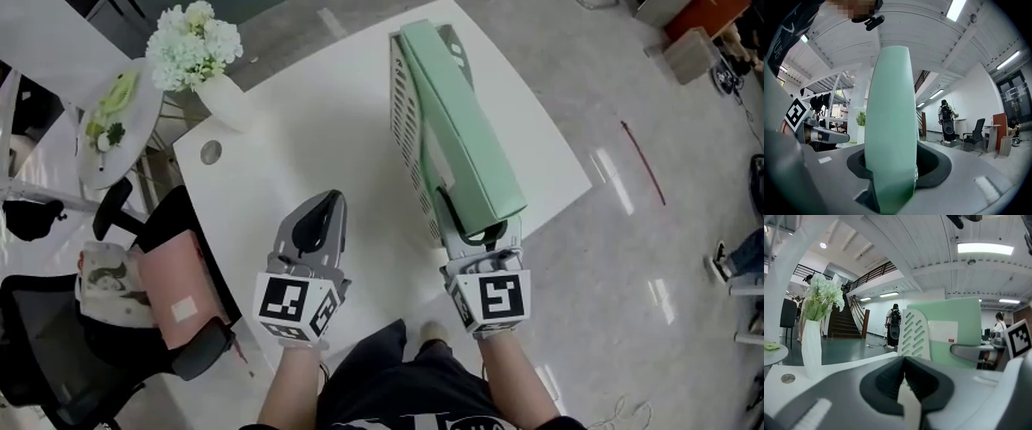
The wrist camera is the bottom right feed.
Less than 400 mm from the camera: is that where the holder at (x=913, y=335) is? Yes
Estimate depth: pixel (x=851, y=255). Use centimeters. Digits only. 454.1
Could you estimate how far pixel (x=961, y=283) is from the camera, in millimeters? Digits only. 2149
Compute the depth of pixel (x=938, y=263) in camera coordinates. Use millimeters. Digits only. 1644
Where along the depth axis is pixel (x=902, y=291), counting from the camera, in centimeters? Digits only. 369.2
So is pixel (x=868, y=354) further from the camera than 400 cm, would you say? No
